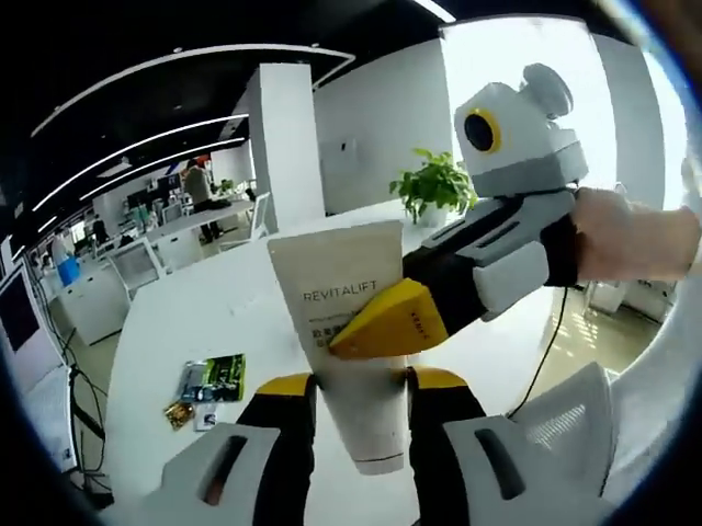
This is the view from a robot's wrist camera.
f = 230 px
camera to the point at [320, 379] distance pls 102 millimetres
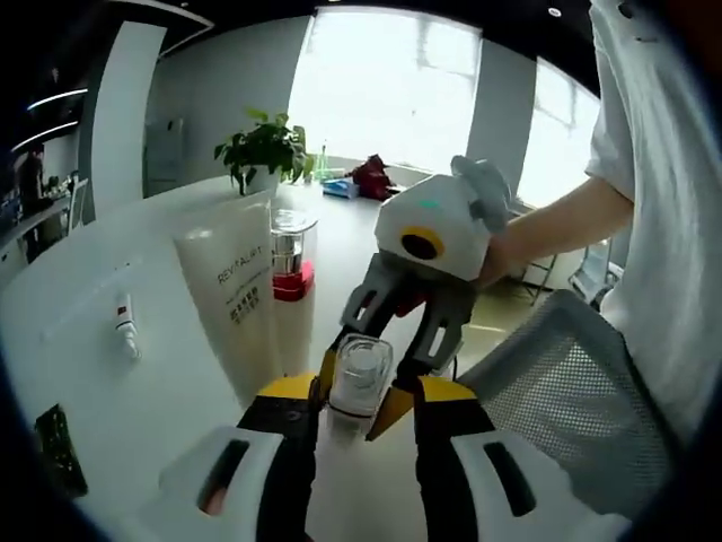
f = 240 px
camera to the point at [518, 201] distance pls 2097 millimetres
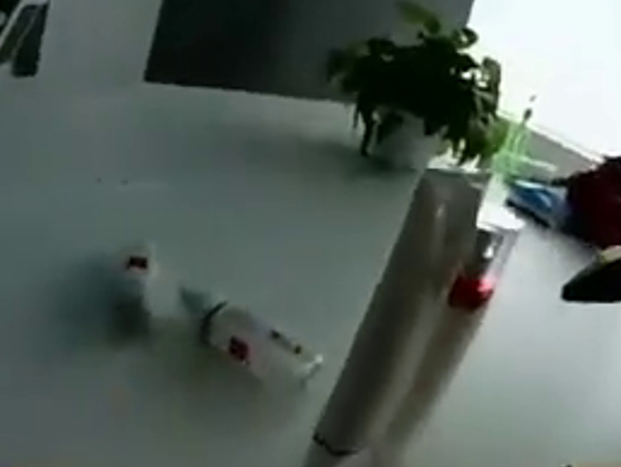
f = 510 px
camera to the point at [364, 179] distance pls 909 millimetres
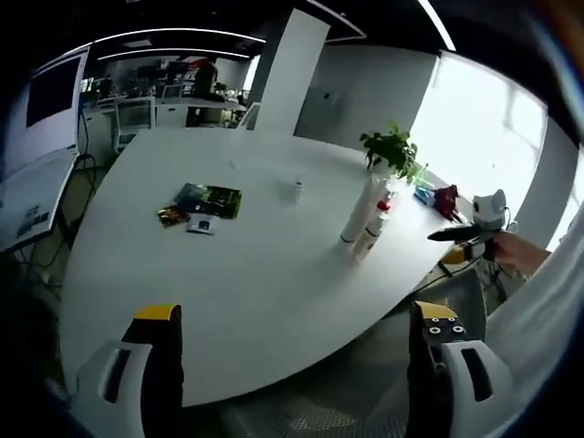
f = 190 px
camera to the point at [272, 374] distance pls 183 millimetres
